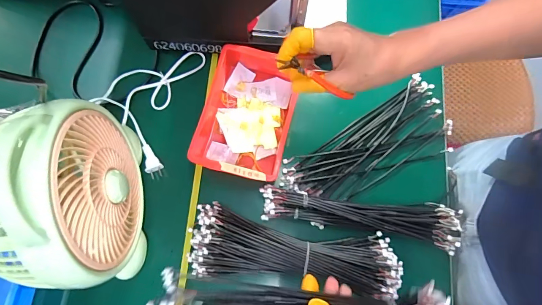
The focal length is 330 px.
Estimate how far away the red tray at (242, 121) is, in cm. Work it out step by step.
Endpoints: (261, 50), (230, 174)
Real size ≈ 19.8 cm
Size in pixels = √((261 − 230)² + (174 − 50)²) = 128 px
Depth = focal length × real size / size in pixels = 330 × 19.8 / 128 = 51.0 cm
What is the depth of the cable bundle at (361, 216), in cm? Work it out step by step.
Endpoints: (260, 191), (462, 231)
Real size ≈ 30.5 cm
Size in pixels = √((462 − 260)² + (231 − 191)²) = 206 px
Depth = focal length × real size / size in pixels = 330 × 30.5 / 206 = 48.9 cm
